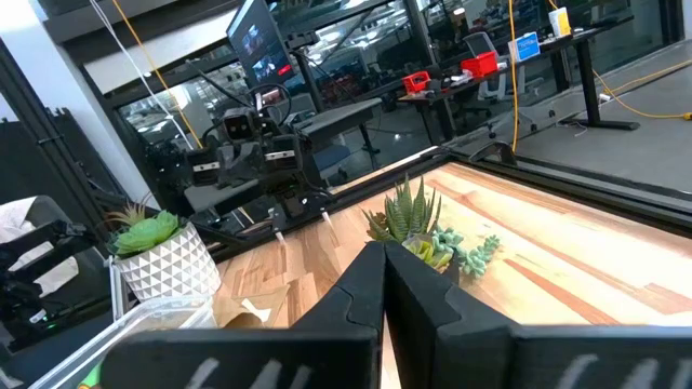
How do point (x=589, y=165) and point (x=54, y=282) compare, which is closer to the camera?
Point (x=54, y=282)
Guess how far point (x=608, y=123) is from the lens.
3.00 m
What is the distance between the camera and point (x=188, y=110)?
3.39 m
